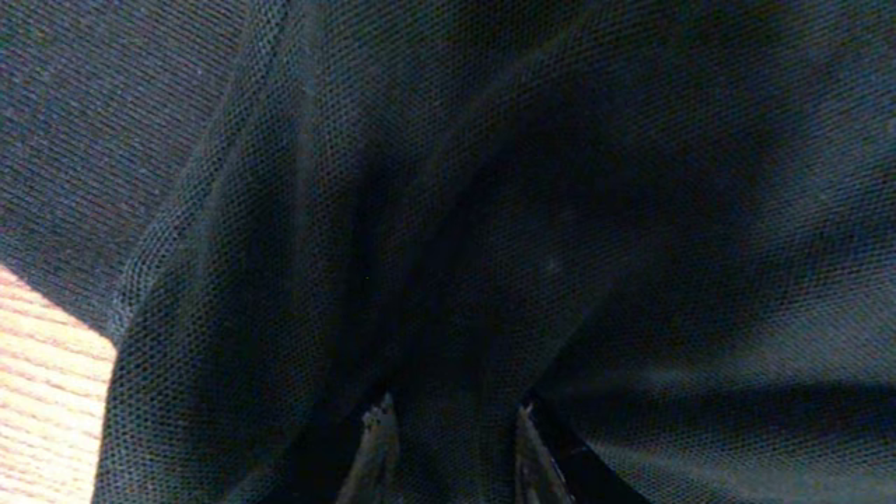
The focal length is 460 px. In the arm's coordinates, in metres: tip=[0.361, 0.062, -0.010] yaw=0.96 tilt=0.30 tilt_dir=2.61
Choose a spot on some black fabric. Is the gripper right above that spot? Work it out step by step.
Black fabric: pixel (458, 203)
Going straight down, the gripper lands at: (447, 412)
Offset right in the picture ~ 0.003 m
Offset up in the picture ~ 0.043 m
Picture right, in the arm's axes = (cos(yaw), sin(yaw)) = (cos(0.96), sin(0.96)) = (0.574, 0.819)
Picture up, in the arm's axes = (-sin(yaw), cos(yaw)) = (-0.819, 0.574)
Move = offset right * picture right + offset up * picture up = 0.003 * (0.574, 0.819) + 0.043 * (-0.819, 0.574) = (-0.033, 0.027) m
Goal = tip + move = (0.361, 0.062) + (-0.033, 0.027) = (0.328, 0.089) m
Length of the move = sqrt((-0.033)**2 + 0.027**2) = 0.043 m
Lined up (within 0.02 m)? 0.043 >= 0.02, so no
